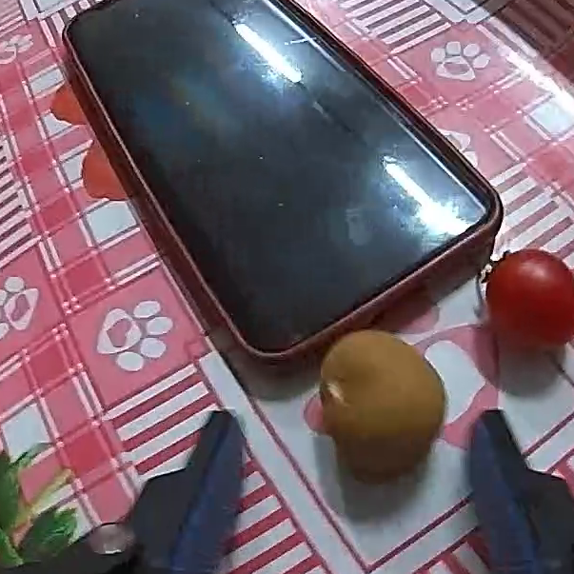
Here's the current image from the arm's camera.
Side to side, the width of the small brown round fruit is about 25mm.
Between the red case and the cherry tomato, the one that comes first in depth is the cherry tomato.
